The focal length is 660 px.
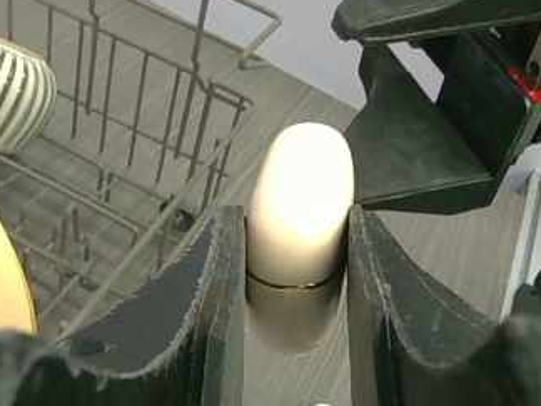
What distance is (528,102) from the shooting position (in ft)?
0.754

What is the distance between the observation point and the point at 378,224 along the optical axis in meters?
0.131

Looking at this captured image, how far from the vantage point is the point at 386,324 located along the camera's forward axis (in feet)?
0.273

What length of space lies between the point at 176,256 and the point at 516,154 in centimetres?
37.1

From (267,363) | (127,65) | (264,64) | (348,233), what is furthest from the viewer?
(264,64)

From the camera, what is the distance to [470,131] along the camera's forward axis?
265mm

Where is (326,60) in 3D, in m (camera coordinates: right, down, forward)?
(0.073, -0.183, 0.832)

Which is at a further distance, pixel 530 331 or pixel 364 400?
pixel 364 400

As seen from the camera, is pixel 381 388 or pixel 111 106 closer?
pixel 381 388

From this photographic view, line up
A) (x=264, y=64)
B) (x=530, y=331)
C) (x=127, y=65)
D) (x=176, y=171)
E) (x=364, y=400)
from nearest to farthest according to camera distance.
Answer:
1. (x=530, y=331)
2. (x=364, y=400)
3. (x=176, y=171)
4. (x=127, y=65)
5. (x=264, y=64)

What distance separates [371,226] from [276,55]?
29.86 inches

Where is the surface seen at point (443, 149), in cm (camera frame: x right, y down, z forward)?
(7.0, -2.2, 26.0)

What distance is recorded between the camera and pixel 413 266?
0.106 m

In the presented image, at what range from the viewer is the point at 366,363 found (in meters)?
0.094

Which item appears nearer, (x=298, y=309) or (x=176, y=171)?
(x=298, y=309)

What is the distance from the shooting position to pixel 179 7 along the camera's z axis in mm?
880

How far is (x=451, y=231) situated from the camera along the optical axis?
701 millimetres

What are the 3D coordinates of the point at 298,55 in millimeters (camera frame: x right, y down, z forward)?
(37, -193, 846)

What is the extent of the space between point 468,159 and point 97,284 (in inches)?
13.97

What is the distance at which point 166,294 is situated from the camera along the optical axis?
0.096 metres

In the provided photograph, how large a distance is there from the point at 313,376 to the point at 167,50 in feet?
1.455

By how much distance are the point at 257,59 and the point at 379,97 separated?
1.846 ft

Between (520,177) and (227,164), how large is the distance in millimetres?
384
